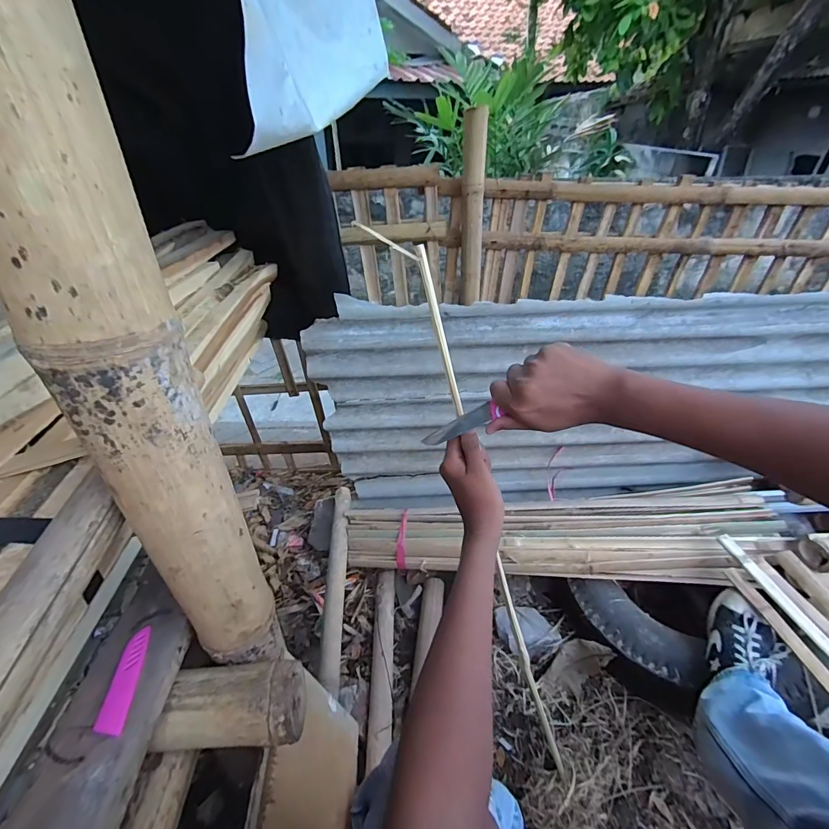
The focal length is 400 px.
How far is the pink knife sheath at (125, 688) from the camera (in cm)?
40.5
